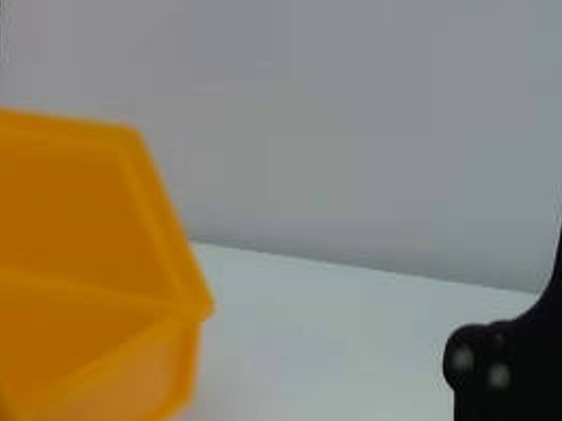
The estimated depth of the surface at (165, 225) from the camera is 0.468 m.
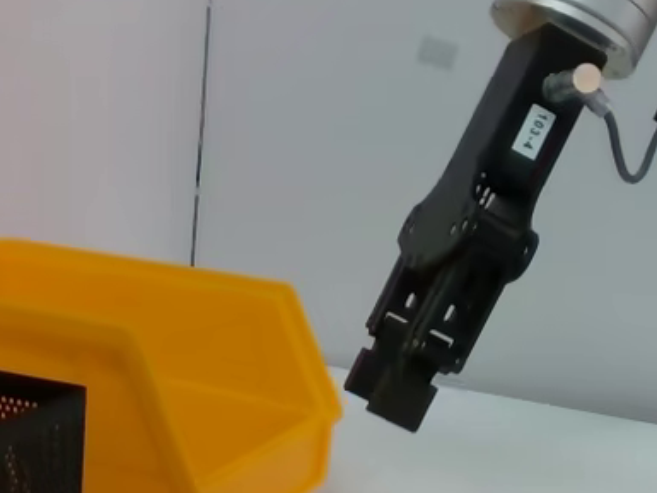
The estimated depth of the surface at (485, 335) from the camera is 0.834 m.
